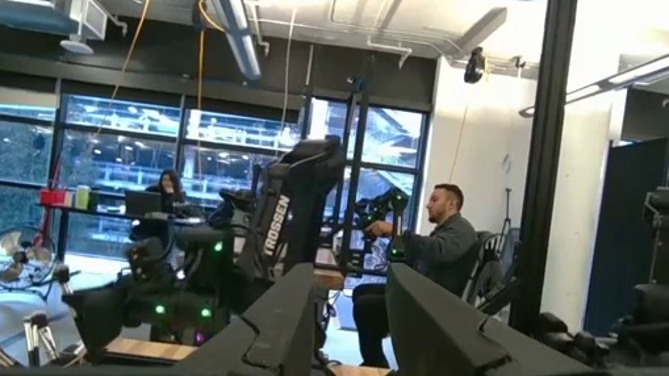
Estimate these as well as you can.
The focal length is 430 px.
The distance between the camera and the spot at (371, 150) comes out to 15 ft.
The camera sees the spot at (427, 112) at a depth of 15 ft.
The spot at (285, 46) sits 15 ft from the camera.
